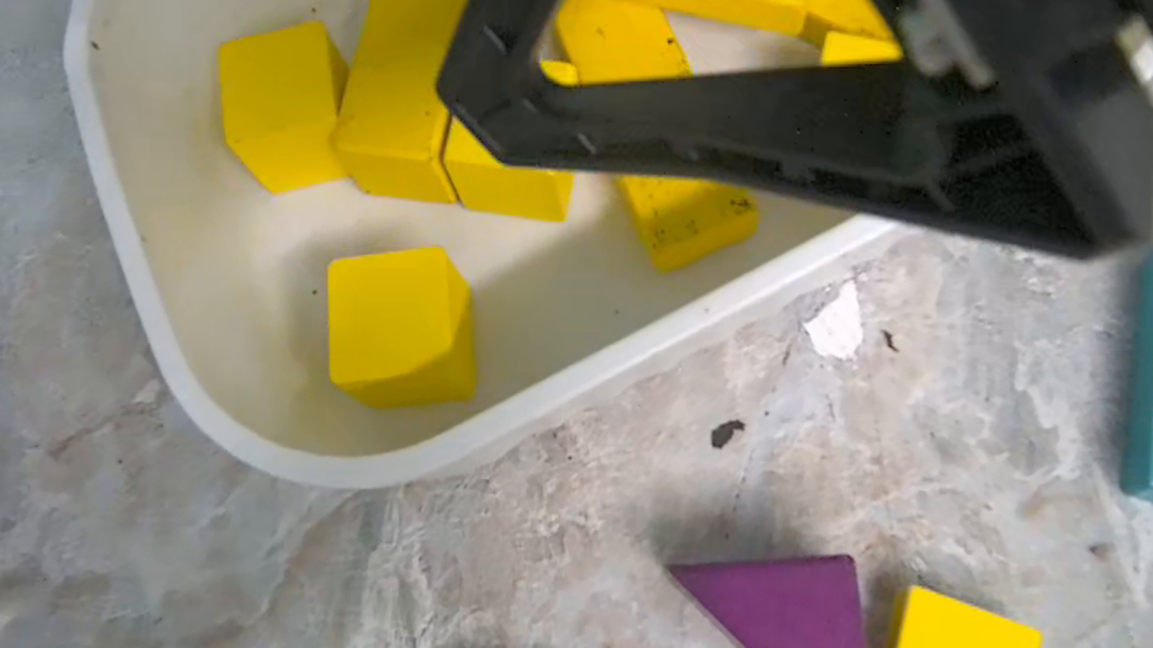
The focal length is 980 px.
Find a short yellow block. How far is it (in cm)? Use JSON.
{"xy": [396, 302], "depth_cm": 23.9}
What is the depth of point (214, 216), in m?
0.259
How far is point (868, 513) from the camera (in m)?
0.246
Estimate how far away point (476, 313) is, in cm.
26.9
